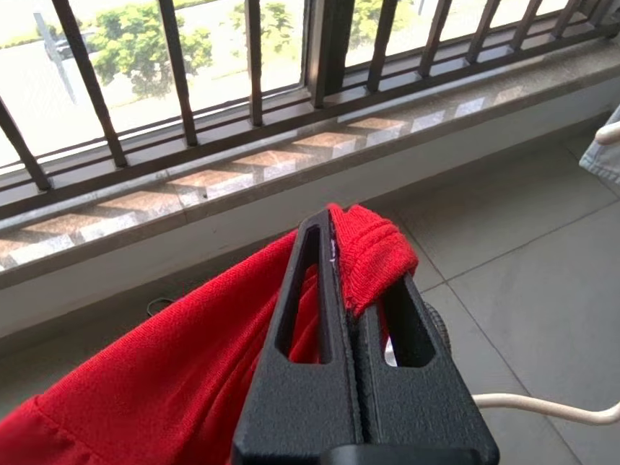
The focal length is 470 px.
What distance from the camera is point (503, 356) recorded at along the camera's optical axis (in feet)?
3.385

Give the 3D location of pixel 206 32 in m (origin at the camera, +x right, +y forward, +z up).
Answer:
(-0.170, 0.774, 0.330)

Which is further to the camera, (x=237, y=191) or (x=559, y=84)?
(x=559, y=84)

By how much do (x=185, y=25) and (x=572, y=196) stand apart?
1.118m

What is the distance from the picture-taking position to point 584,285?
1.154 metres

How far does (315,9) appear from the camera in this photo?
32.83 inches

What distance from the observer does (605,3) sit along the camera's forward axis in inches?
48.32

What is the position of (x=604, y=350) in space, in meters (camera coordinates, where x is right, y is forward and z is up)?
(0.661, 1.053, -0.266)

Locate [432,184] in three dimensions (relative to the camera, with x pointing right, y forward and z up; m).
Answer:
(0.328, 1.268, 0.128)

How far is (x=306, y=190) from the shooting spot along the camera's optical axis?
1033 mm

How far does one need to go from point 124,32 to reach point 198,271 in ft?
1.706

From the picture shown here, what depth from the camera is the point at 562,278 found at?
3.805ft

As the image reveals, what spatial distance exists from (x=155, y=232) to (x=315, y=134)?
40.2 cm

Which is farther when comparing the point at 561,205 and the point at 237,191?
the point at 561,205

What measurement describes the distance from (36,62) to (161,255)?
41.5 centimetres

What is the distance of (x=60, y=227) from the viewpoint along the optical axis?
0.842 m

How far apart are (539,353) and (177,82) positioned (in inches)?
36.47

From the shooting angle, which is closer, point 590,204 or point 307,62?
point 307,62

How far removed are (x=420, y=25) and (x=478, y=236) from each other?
1.745 feet

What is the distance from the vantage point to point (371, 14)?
3.026 ft

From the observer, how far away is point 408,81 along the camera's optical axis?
1.043 meters
